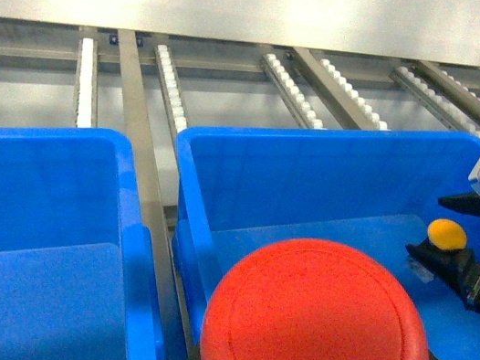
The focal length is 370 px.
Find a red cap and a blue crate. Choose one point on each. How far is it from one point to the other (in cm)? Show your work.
Red cap: pixel (313, 336), depth ≈ 6.1 cm
Blue crate: pixel (64, 344), depth ≈ 36.1 cm
Gap in the image plane ≈ 23.4 cm
Depth gap = 36.1 - 6.1 = 30.0 cm
Straight-line distance = sqrt(gap in the image plane^2 + depth gap^2) = sqrt(23.4^2 + 30.0^2) = 38.0 cm
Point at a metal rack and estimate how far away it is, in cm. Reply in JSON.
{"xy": [88, 51], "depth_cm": 80.5}
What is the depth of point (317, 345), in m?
0.061
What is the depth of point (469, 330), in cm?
48.7
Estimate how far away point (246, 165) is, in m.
0.430
